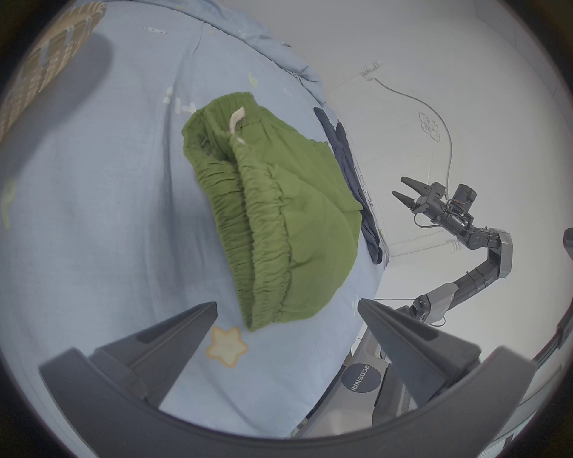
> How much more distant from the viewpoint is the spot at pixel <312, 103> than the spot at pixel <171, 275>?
around 0.511 meters
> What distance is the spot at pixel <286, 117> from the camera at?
around 0.320 meters
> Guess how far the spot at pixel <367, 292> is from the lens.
around 0.401 meters
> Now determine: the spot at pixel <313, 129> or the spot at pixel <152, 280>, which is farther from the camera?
the spot at pixel <313, 129>
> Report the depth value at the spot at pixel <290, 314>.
around 0.132 meters
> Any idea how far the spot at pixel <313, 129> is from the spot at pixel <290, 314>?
around 0.518 meters
